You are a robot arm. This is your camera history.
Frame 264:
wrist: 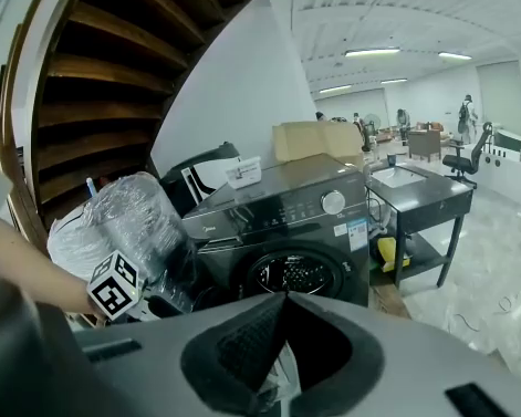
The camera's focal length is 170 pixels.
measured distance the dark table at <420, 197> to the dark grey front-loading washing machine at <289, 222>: 742 mm.
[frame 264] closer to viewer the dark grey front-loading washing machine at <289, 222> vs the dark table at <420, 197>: The dark grey front-loading washing machine.
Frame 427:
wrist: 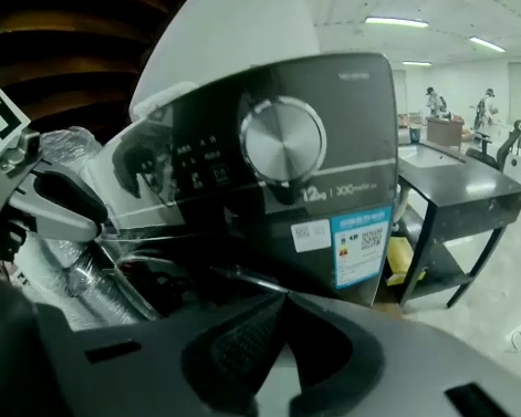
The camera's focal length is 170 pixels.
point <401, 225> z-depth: 825 mm.
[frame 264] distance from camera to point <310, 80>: 3976 mm.
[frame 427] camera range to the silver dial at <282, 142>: 116 mm.
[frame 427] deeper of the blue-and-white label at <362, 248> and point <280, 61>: The blue-and-white label at <362, 248>.
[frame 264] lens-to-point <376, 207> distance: 1245 mm.
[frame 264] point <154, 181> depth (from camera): 792 mm.
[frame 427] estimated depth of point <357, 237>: 159 mm.
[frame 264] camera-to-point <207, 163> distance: 1172 mm.
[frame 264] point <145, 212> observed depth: 665 mm.
